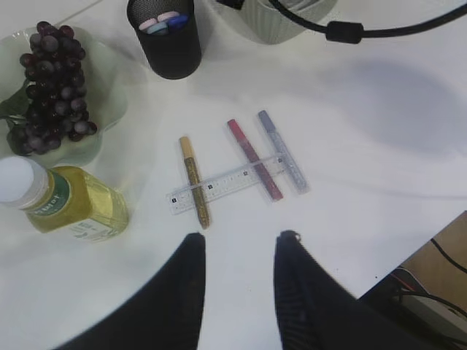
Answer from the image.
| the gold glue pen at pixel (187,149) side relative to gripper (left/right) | left |
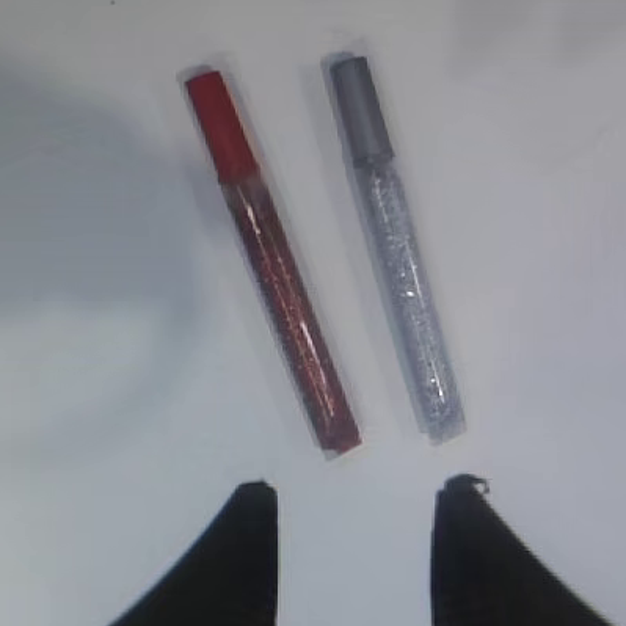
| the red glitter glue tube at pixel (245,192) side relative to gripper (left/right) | left |
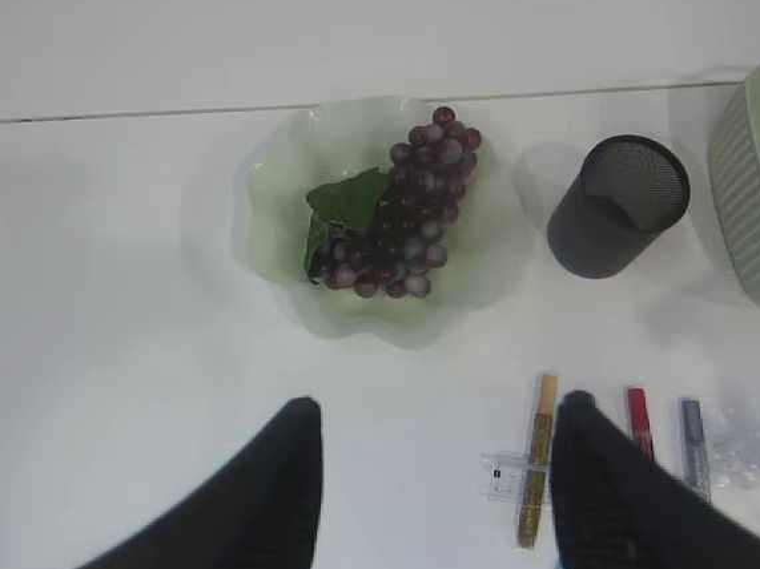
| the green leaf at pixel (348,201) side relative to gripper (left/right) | left |
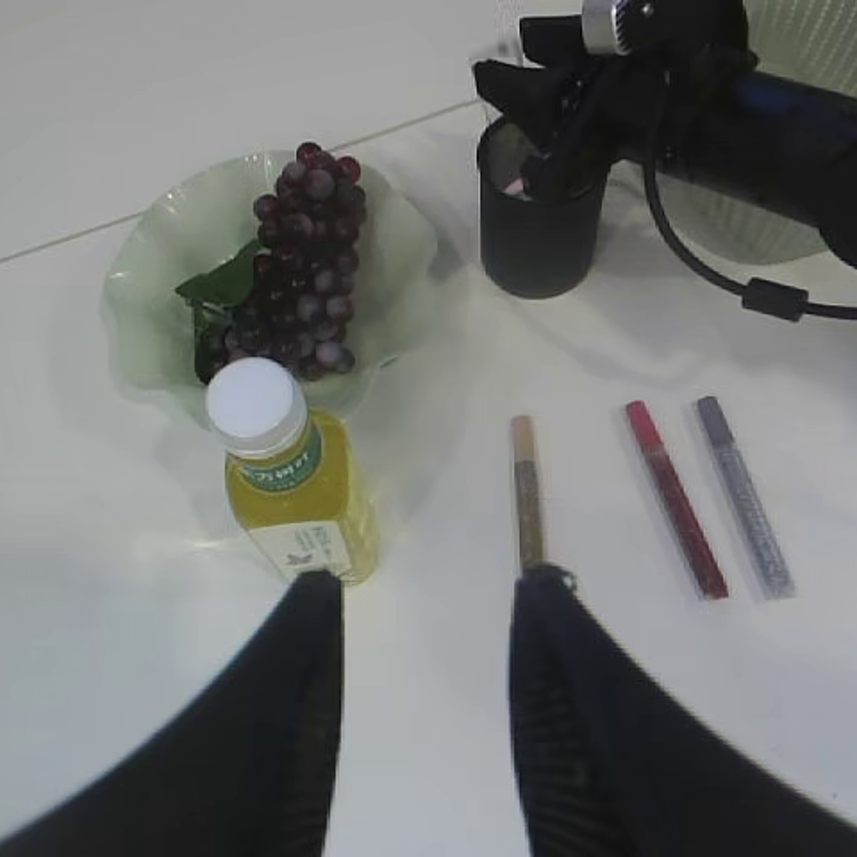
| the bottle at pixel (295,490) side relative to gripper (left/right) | left |
